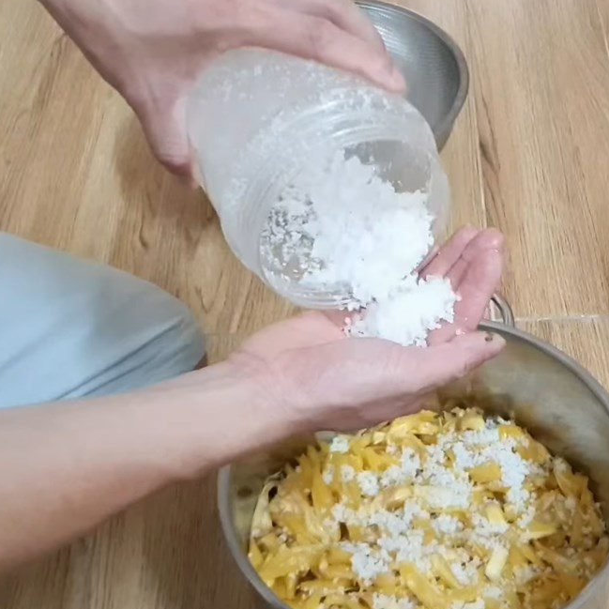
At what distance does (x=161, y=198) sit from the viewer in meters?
1.16

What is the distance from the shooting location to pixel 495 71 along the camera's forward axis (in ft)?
4.06

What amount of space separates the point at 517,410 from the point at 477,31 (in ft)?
2.24

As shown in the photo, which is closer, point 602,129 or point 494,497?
point 494,497

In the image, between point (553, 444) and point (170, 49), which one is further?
point (553, 444)

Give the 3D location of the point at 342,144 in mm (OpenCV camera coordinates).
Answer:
(25, -105, 606)

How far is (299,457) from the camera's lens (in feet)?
2.62

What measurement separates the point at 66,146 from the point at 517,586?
83 cm

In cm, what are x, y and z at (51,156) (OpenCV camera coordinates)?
(-33, -20, 122)

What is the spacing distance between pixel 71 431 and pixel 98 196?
2.30ft

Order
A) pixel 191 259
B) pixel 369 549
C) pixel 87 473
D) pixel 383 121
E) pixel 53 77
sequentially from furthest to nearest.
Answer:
pixel 53 77, pixel 191 259, pixel 369 549, pixel 383 121, pixel 87 473

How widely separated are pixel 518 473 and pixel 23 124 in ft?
2.75

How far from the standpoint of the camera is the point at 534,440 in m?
0.81

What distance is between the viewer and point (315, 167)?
0.62 metres

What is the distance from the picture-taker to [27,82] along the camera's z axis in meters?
1.31

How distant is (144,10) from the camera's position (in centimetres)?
59

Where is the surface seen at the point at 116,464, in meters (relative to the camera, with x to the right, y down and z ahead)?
(-0.10, 0.09, 0.51)

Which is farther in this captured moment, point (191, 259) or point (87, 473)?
point (191, 259)

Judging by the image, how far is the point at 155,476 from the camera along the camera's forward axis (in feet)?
1.72

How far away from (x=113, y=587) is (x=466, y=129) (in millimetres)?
703

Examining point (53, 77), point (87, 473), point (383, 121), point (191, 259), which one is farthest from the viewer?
point (53, 77)

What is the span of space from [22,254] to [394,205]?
0.38 metres

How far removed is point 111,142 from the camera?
48.5 inches
